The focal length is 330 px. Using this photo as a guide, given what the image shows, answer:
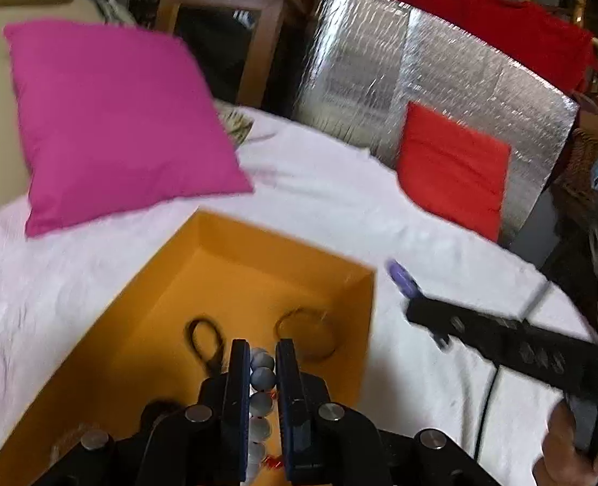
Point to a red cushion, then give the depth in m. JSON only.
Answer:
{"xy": [453, 168], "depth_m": 0.954}

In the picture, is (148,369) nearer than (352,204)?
Yes

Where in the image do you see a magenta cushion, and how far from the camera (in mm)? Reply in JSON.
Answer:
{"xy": [117, 119], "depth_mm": 383}

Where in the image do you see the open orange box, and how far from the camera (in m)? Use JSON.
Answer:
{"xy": [150, 357], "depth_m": 0.254}

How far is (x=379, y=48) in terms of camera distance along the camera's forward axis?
0.97m

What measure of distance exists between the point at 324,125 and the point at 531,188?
83.4 centimetres

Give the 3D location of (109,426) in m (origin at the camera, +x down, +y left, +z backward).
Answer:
(0.140, 0.141, -0.194)

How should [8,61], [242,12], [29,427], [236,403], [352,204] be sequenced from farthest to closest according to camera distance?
[242,12]
[352,204]
[8,61]
[29,427]
[236,403]

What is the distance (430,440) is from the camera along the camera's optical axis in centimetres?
6.5

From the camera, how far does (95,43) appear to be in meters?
0.37

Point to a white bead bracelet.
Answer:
(262, 379)

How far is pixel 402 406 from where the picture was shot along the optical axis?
28.5cm

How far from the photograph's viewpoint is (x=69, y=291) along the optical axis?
28.0 centimetres

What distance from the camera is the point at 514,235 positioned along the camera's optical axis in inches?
44.77

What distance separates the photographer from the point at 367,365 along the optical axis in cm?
31.8

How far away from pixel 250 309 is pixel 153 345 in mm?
104

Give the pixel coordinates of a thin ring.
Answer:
(304, 325)

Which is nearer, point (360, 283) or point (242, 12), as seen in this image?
point (360, 283)

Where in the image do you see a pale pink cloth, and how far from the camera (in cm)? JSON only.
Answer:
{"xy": [339, 195], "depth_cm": 69.8}

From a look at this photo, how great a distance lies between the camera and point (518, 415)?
30.6 centimetres

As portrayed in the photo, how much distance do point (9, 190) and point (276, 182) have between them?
1.638 ft

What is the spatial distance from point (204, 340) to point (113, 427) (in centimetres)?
11.3

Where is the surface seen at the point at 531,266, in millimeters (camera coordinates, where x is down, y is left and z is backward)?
(56, -701, -817)
